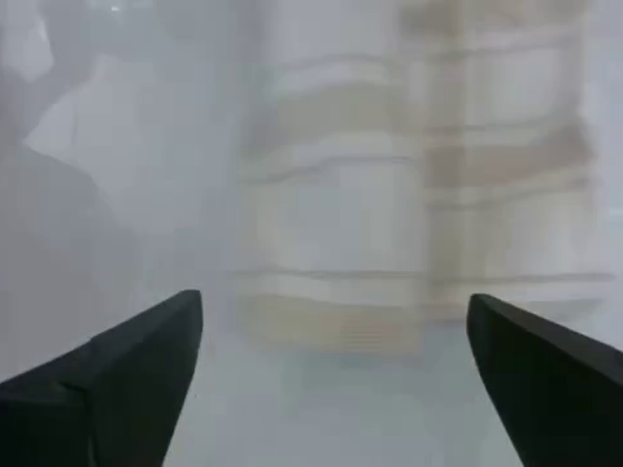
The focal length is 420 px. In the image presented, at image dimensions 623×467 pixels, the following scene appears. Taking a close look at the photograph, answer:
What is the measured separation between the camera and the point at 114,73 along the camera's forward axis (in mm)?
280

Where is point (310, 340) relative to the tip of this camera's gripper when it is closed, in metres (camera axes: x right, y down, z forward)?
(-0.008, 0.038, 0.114)

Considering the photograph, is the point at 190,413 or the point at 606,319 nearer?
the point at 606,319

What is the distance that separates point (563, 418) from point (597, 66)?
194mm

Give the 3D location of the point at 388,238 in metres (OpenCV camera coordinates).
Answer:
(0.040, 0.002, 0.219)

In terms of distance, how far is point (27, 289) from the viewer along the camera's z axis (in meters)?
0.279

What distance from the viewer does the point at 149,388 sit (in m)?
0.075

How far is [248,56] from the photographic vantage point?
255 millimetres

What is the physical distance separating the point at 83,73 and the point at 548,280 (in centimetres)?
31.4

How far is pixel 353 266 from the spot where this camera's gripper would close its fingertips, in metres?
0.113

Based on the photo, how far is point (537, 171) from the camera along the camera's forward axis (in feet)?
0.671

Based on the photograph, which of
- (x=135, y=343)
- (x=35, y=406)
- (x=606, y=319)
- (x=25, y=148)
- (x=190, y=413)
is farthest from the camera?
(x=25, y=148)

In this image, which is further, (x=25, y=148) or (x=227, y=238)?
(x=25, y=148)

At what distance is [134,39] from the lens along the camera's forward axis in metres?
0.280

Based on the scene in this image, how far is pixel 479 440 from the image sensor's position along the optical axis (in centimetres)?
19.7

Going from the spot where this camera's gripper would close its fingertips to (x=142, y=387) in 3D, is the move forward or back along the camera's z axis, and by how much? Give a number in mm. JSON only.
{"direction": "back", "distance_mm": 38}

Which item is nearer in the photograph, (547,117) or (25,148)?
(547,117)

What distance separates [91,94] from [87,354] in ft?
0.888

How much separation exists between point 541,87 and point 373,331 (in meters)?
0.147

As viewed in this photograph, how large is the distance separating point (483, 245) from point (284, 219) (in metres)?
0.104

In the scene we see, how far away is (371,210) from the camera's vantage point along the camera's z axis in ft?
0.731

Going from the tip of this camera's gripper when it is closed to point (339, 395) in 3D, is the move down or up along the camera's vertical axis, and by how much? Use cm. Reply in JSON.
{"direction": "down", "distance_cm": 6.4}

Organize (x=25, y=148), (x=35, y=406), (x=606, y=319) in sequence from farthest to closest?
(x=25, y=148)
(x=606, y=319)
(x=35, y=406)

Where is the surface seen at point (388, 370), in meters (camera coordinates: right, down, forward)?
(0.039, 0.069, 0.211)

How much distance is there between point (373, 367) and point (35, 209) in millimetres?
250

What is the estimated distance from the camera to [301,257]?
230 millimetres

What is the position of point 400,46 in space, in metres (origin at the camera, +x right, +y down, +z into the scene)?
(0.048, -0.102, 0.230)
